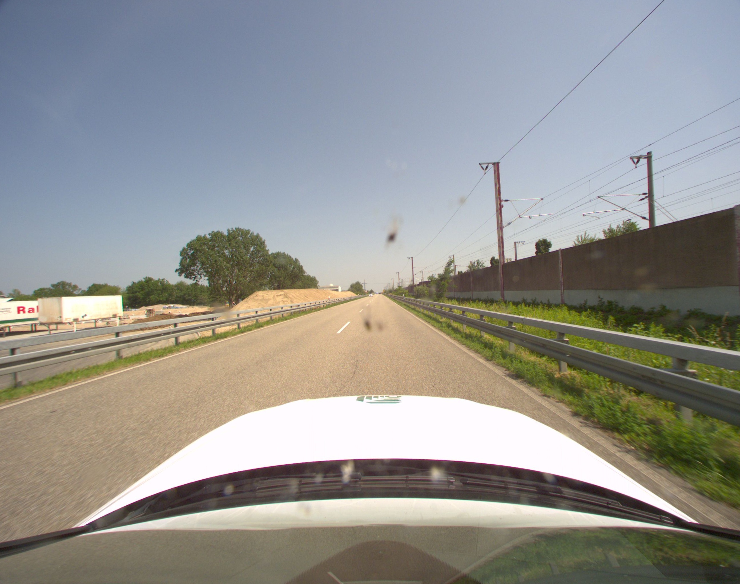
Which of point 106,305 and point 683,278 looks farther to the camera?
point 106,305

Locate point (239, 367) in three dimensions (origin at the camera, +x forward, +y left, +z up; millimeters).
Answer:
(5852, 2859, -1617)

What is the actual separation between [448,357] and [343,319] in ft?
34.4

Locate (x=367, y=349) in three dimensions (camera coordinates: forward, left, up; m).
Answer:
(7.46, 0.20, -1.57)

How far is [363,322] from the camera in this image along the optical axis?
14.6 m

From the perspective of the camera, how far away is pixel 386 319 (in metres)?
15.8

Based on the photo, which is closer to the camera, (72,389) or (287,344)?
(72,389)

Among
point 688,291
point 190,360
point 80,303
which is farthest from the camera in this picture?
point 80,303

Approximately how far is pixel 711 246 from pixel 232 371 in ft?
44.9

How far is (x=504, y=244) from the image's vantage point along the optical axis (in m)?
22.5

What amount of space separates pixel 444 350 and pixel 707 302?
8.65m

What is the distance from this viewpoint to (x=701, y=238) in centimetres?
860

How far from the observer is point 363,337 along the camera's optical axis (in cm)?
948

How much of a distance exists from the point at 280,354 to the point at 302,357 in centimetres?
77

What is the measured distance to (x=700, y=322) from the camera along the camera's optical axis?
26.6ft

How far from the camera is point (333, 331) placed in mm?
11088

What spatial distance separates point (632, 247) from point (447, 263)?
1893cm

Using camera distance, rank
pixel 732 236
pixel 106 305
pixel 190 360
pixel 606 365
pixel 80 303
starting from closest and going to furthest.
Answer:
pixel 606 365
pixel 190 360
pixel 732 236
pixel 80 303
pixel 106 305

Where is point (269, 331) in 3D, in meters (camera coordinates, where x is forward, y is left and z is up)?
(11.87, 4.54, -1.73)

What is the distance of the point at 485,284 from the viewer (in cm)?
2640

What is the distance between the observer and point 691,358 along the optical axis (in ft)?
9.52

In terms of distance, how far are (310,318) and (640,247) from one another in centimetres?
1610

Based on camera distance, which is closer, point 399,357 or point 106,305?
point 399,357
